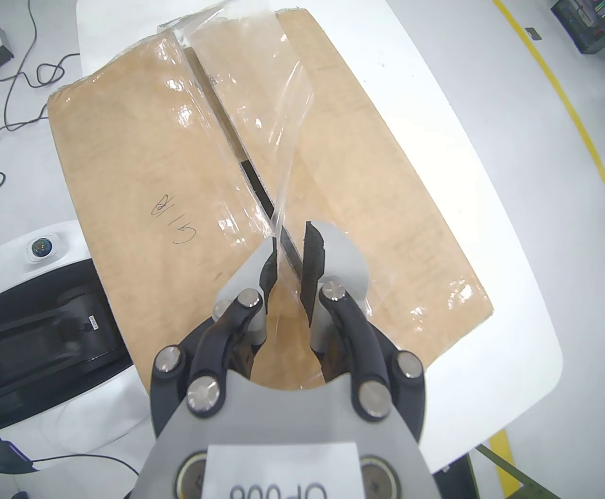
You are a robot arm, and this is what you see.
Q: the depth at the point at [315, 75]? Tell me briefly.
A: The point at [315, 75] is at a depth of 0.185 metres.
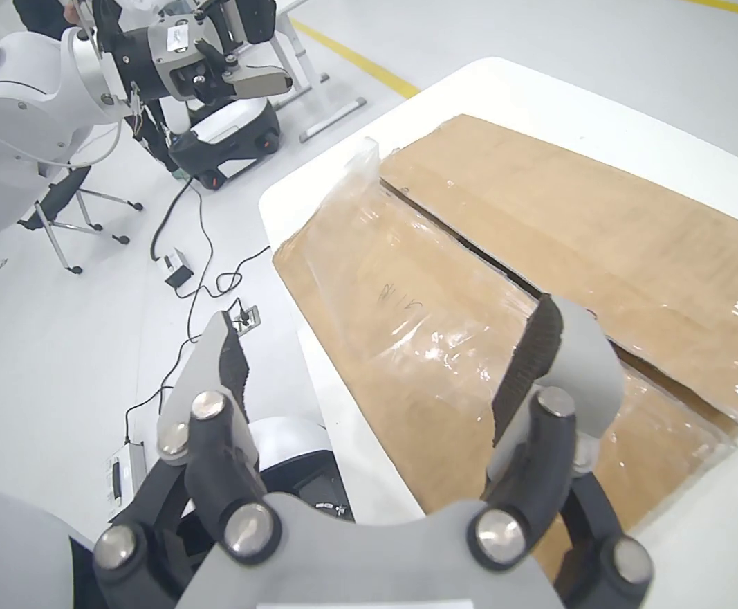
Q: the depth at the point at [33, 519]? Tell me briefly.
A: The point at [33, 519] is at a depth of 0.334 metres.
